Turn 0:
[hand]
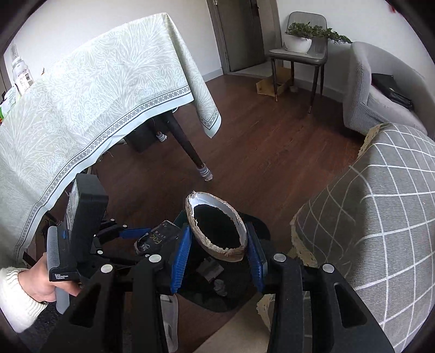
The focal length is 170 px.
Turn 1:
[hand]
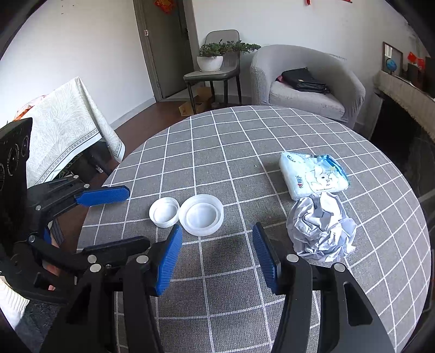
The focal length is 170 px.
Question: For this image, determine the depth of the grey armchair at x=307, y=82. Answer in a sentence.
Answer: The grey armchair at x=307, y=82 sits 83.4 cm from the camera.

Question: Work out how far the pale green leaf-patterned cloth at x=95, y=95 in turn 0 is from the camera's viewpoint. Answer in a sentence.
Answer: The range from the camera to the pale green leaf-patterned cloth at x=95, y=95 in turn 0 is 26.5 cm.

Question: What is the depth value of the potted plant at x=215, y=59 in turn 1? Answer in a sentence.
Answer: From where the picture was taken, the potted plant at x=215, y=59 in turn 1 is about 106.5 cm away.

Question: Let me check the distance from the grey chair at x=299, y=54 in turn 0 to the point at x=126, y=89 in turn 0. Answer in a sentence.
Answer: The distance of the grey chair at x=299, y=54 in turn 0 from the point at x=126, y=89 in turn 0 is about 113.1 cm.

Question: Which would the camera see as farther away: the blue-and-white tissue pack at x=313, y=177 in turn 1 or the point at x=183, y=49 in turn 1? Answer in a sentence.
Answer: As for the blue-and-white tissue pack at x=313, y=177 in turn 1 and the point at x=183, y=49 in turn 1, the farther away is the point at x=183, y=49 in turn 1.

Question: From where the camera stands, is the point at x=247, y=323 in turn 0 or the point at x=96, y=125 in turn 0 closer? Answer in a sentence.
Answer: Between the point at x=247, y=323 in turn 0 and the point at x=96, y=125 in turn 0, the lens is nearest to the point at x=96, y=125 in turn 0.

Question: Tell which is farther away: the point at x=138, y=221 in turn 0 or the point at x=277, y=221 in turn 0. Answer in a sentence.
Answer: Between the point at x=138, y=221 in turn 0 and the point at x=277, y=221 in turn 0, the more distant from the lens is the point at x=138, y=221 in turn 0.

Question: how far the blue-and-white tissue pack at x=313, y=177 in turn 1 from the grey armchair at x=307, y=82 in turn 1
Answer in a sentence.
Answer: The straight-line distance between the blue-and-white tissue pack at x=313, y=177 in turn 1 and the grey armchair at x=307, y=82 in turn 1 is 108.0 cm.

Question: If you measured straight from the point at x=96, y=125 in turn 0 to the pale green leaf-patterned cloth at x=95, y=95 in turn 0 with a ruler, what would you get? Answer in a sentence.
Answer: Measured point to point, the point at x=96, y=125 in turn 0 and the pale green leaf-patterned cloth at x=95, y=95 in turn 0 are 7.3 cm apart.

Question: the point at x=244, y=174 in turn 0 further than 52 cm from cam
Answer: yes

